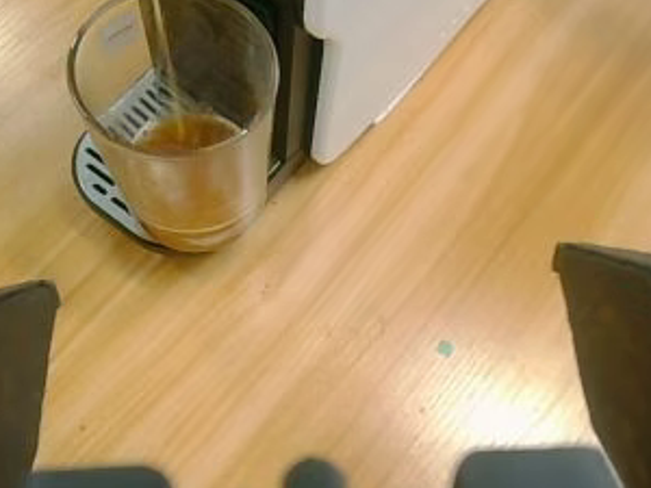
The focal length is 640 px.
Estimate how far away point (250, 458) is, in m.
0.290
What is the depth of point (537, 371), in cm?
31.3
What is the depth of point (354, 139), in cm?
34.7
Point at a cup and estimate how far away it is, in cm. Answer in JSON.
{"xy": [207, 94], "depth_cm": 28.3}
